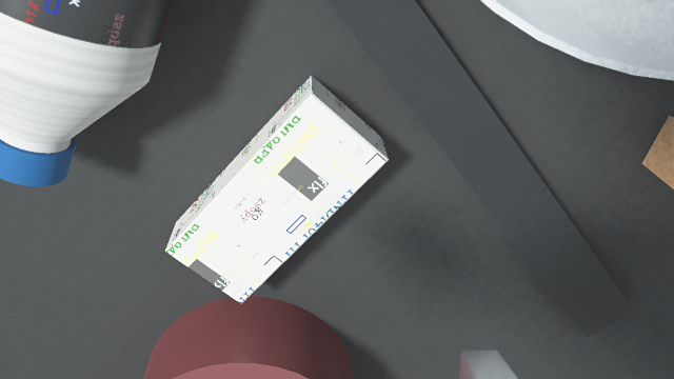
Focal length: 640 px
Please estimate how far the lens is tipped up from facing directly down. Roughly 26°.
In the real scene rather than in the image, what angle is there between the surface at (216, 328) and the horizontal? Roughly 90°.
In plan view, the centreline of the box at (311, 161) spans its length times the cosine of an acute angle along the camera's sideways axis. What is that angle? Roughly 47°.
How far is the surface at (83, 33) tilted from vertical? Roughly 61°.
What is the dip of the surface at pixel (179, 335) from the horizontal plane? Roughly 90°.
